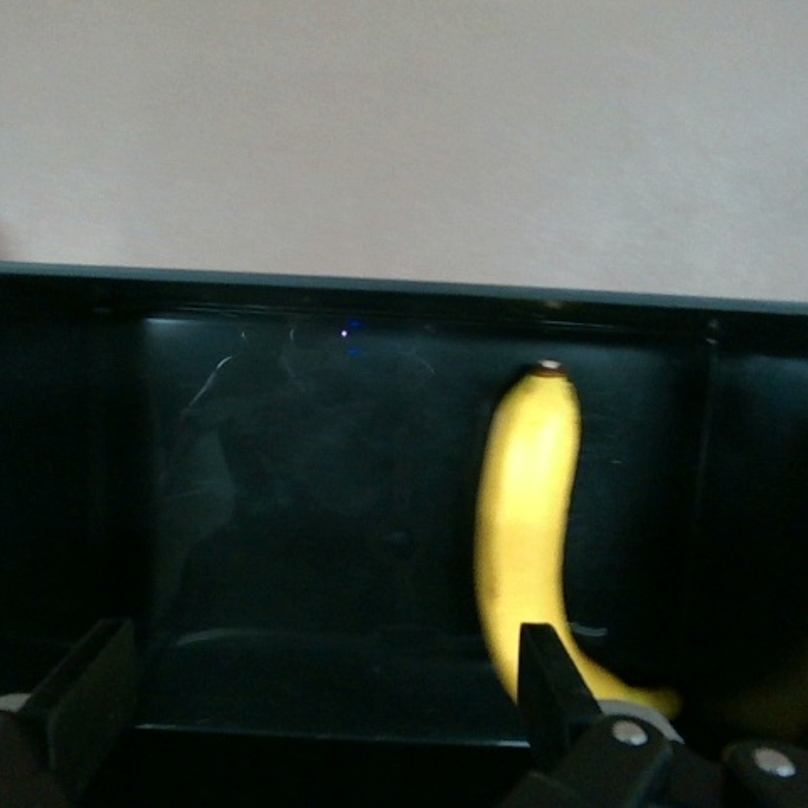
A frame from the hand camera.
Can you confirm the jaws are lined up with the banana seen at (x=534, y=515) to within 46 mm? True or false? false
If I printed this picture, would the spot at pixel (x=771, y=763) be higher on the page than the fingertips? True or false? False.
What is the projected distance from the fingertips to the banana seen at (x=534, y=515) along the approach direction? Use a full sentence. The banana seen at (x=534, y=515) lies ahead of the gripper tips, along the gripper axis, by 4.6 in.
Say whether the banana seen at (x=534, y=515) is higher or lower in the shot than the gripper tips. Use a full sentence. In the shot, the banana seen at (x=534, y=515) appears higher than the gripper tips.
